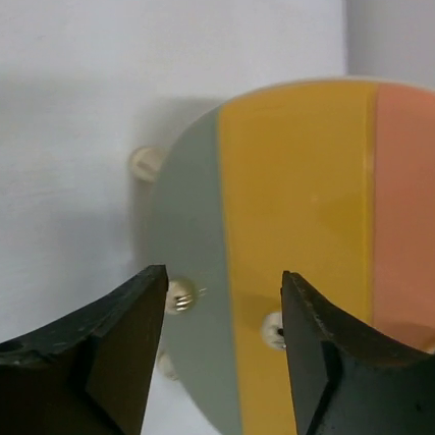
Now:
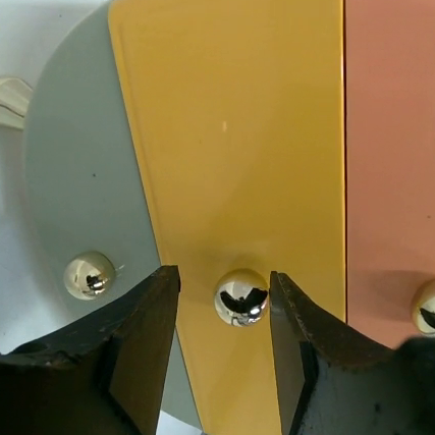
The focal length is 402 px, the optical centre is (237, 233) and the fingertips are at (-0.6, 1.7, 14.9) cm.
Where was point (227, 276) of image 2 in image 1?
[274, 308]
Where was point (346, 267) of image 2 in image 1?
[373, 313]
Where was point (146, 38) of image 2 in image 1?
[242, 128]
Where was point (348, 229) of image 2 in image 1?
[374, 281]
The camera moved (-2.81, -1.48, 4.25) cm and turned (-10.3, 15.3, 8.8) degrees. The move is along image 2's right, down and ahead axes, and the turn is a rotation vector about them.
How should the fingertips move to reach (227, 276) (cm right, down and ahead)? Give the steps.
In image 1: (274, 308)
Lens distortion: small
With the camera's turn undone = (274, 308) rotated by (10.3, -15.3, -8.8) degrees = (172, 237)
Disparity in x = 172 - 227 = -55 px
Pixels from centre = 172 - 237 = -65 px
Depth = (focal length × move right - pixels from centre × move ahead) / disparity = (402 × (-2.81) - (-65) × 4.25) / (-55) = (-1129.62 - (-276.25)) / (-55) = -853.37 / (-55) = 15.5 cm
Right of the camera = (x - centre x) × depth / focal length = (227 - 237) × 15.5 / 402 = -0.4 cm
Down from the camera = (y - centre y) × depth / focal length = (276 - 233) × 15.5 / 402 = 1.7 cm
From the fingertips = (right, down, depth) - fingertips = (-0.4, 1.7, 15.5) - (-0.6, 1.7, 14.9) = (0.2, 0.0, 0.6) cm
Is that point where the fingertips would close? yes
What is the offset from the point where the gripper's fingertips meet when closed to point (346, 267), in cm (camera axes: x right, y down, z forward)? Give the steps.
In image 1: (373, 313)
Lens distortion: small
With the camera's turn undone = (373, 313) rotated by (10.3, -15.3, -8.8) degrees = (264, 225)
Disparity in x = 264 - 346 = -82 px
Pixels from centre = 264 - 237 = 27 px
Depth = (focal length × move right - pixels from centre × move ahead) / disparity = (402 × (-2.81) - 27 × 4.25) / (-82) = (-1129.62 - 114.75) / (-82) = -1244.37 / (-82) = 15.2 cm
Right of the camera = (x - centre x) × depth / focal length = (346 - 237) × 15.2 / 402 = 4.1 cm
Down from the camera = (y - centre y) × depth / focal length = (267 - 233) × 15.2 / 402 = 1.3 cm
From the fingertips = (right, down, depth) - fingertips = (4.1, 1.3, 15.2) - (-0.6, 1.7, 14.9) = (4.7, -0.4, 0.3) cm
Is that point where the fingertips would close? maybe
